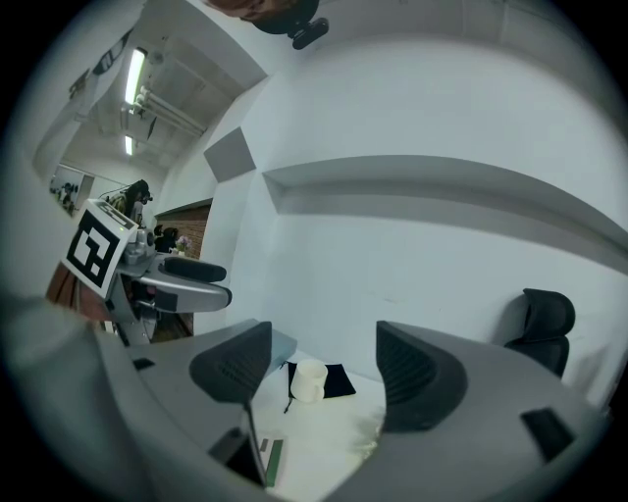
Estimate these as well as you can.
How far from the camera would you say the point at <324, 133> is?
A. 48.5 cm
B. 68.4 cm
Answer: A.
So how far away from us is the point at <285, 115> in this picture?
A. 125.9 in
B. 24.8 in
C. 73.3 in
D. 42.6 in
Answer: B.
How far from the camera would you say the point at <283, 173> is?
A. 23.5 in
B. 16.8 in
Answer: A.
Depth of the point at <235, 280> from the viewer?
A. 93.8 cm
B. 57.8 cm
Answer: B.
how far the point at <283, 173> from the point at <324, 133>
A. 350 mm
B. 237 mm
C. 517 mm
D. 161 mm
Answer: B.
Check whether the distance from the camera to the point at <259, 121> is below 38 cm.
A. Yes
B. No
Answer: B.
